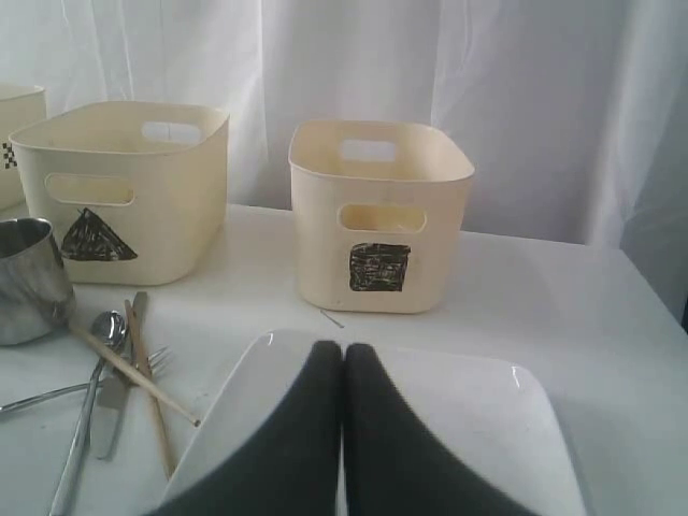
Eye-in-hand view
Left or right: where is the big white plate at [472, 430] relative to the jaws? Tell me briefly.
The answer is right.
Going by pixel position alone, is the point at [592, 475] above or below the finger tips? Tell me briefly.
In the image, the point at [592, 475] is below the finger tips.
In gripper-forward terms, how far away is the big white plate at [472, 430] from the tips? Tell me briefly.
Close to 21.9 cm.
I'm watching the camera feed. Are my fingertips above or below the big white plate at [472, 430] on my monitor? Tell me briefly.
The fingertips appear above the big white plate at [472, 430] in the picture.
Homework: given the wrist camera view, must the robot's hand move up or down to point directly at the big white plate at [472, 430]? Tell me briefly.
Down, as the camera sees it.
